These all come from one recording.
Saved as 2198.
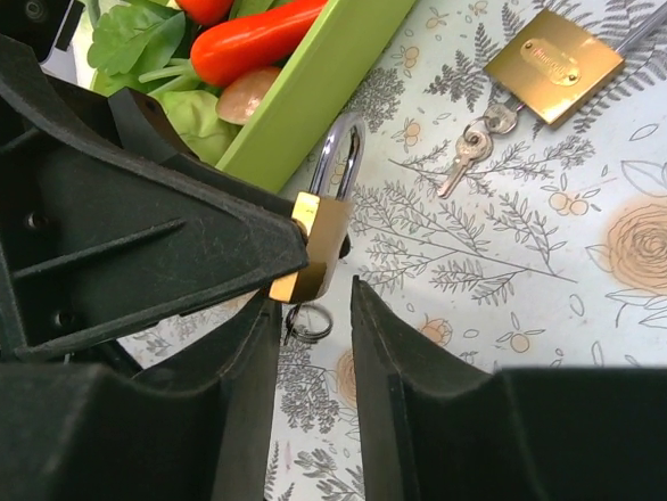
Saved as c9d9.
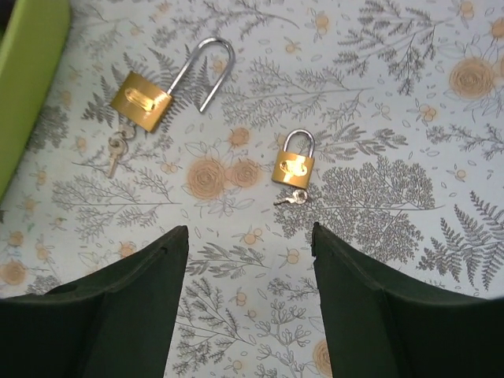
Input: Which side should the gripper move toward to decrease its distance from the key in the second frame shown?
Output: Left
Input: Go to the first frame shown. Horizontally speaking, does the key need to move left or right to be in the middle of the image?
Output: Left
